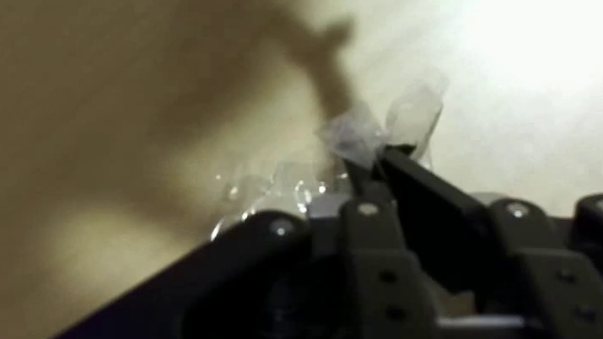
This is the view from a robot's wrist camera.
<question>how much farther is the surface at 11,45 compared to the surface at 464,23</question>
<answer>1.5 in.</answer>
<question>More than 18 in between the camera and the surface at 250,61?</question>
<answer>No.</answer>
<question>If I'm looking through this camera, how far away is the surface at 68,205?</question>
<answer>8.2 in.</answer>
